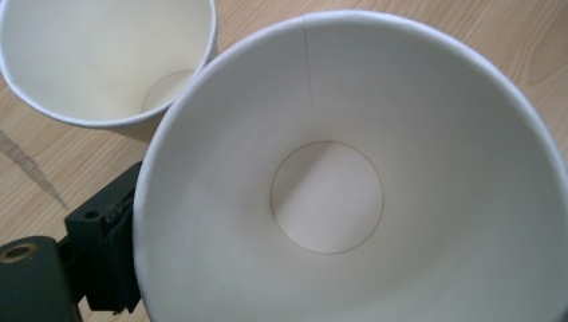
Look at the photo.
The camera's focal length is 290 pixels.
pixel (113, 150) farther than pixel (86, 48) by = 5.3 cm
measured depth of pixel (102, 69) = 13.8 cm
pixel (95, 101) range from camera = 13.3 cm
farther object (pixel (486, 44) | pixel (117, 81)) = pixel (486, 44)
measured depth of pixel (235, 24) = 19.8 cm
direct distance pixel (486, 44)–pixel (235, 24) = 17.4 cm
